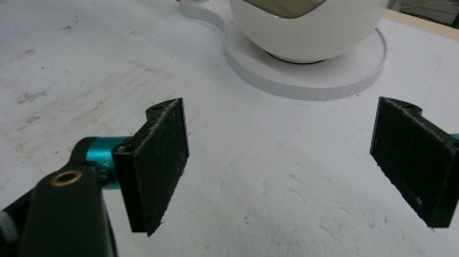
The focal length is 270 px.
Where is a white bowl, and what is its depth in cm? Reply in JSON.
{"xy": [309, 38], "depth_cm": 20.0}
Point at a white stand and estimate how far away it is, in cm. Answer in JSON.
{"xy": [330, 79], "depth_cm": 23.5}
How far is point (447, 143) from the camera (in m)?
0.07
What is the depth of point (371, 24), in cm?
20.6
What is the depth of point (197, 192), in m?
0.18
